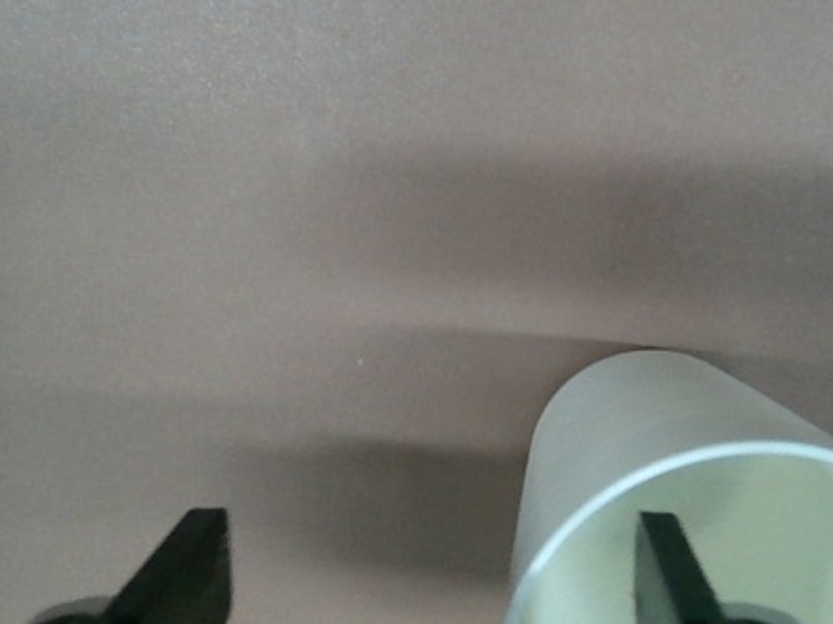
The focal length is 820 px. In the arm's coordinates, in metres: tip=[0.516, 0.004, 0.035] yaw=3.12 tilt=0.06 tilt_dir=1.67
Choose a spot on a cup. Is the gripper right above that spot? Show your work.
Cup: pixel (646, 438)
Spot straight below the gripper: (440, 479)
Gap right in the picture: about 0.038 m
Gap up in the picture: about 0.035 m
Picture right, in the arm's axes = (cos(yaw), sin(yaw)) = (cos(3.12), sin(3.12)) = (-1.000, 0.022)
Picture up, in the arm's axes = (-sin(yaw), cos(yaw)) = (-0.022, -1.000)
Move = gap right * picture right + gap up * picture up = 0.038 * (-1.000, 0.022) + 0.035 * (-0.022, -1.000) = (-0.039, -0.034) m
New position = tip + move = (0.516, 0.004) + (-0.039, -0.034) = (0.477, -0.030) m
Length of the move = sqrt((-0.039)^2 + (-0.034)^2) = 0.052 m
Lined up (within 0.02 m)? 0.052 >= 0.02, so no
